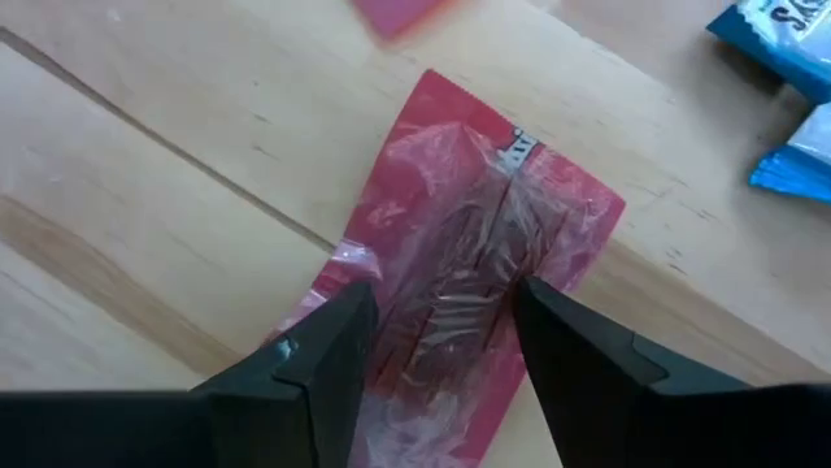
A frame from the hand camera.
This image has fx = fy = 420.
Input: What is the full left/right, up/down, forward/back move of the jaws toward the red candy packet located at (x=481, y=213)? Use inches.
Output: 0.2 inches right, 1.0 inches up and 0.2 inches back
